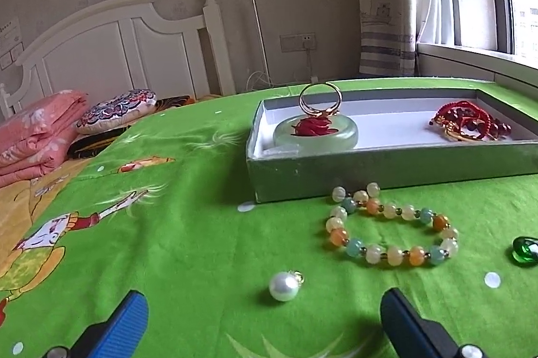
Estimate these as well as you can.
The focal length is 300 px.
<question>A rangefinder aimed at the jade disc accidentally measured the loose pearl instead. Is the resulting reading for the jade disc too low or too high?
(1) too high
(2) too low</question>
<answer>2</answer>
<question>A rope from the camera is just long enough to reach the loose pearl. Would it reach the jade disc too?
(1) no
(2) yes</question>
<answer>1</answer>
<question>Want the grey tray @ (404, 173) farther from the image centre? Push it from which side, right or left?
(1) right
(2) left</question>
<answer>2</answer>
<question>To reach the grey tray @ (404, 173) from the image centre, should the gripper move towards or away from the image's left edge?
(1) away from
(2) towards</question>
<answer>1</answer>
